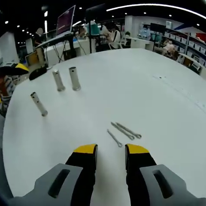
1. How much more remote from the camera is the white table located at (159, 98) than the cotter pins located at (125, 131)?
5.9 cm
2. How far into the scene is point (35, 64), counting from the camera?
298.2 cm
3. Tell me the distance from the viewpoint to point (106, 92).
24.0 cm
